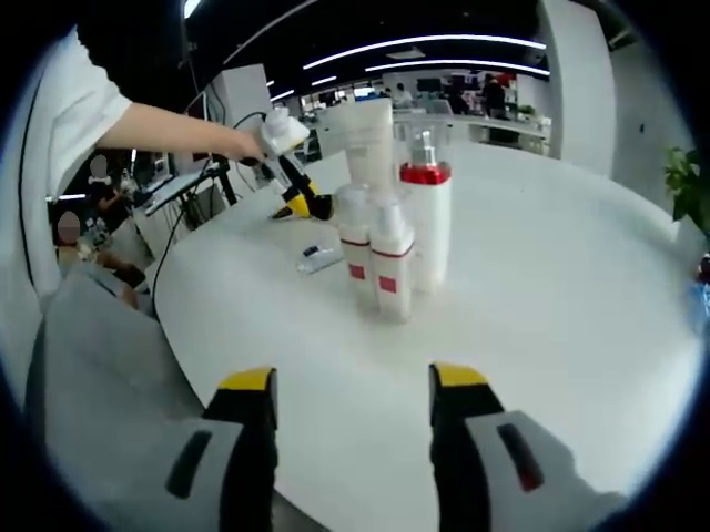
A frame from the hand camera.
Between the surface at x=213, y=324 and the small white sachet at x=318, y=261, which is further from where the shot was taken?
=> small white sachet at x=318, y=261
Quick check: how far is the surface at x=331, y=370 from the small white sachet at x=318, y=261 (cm)? Number only.
=> 16.0
please estimate depth for the surface at x=236, y=339
Report lengths in cm. Number only.
=> 22.1
The surface at x=401, y=96 is how far from the camera (cm)? Number only.
=> 406.5
Can you tell me whether the surface at x=515, y=98 or the surface at x=488, y=115 is closer to the camera?
=> surface at x=488, y=115
How much distance separates the camera from the surface at x=331, y=370 (cm)? Number only.
=> 18.2
Camera distance of the surface at x=280, y=443 (cm)? Number only.
=> 13.2
